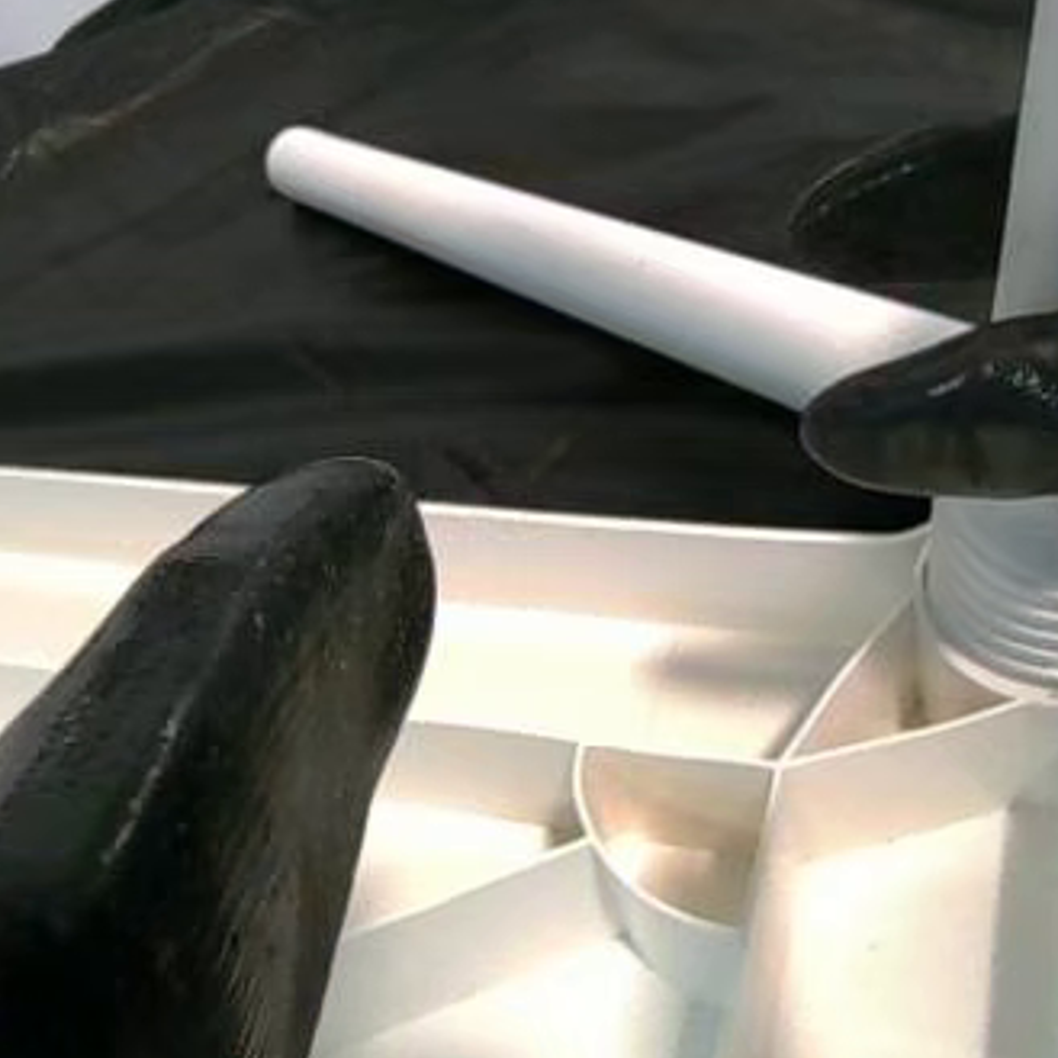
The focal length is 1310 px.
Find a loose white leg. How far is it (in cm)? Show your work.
Pixel: (564, 255)
Opposite edges: (591, 326), (623, 222)
Size in the image = √((623 − 591)² + (326 − 222)²) = 109 px
Actual size ≈ 3.0 cm
Distance from the camera = focal length × actual size ÷ size in the image = 1310 × 3.0 ÷ 109 = 36.1 cm
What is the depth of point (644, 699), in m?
0.258
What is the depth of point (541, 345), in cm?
36.1
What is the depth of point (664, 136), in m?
0.425
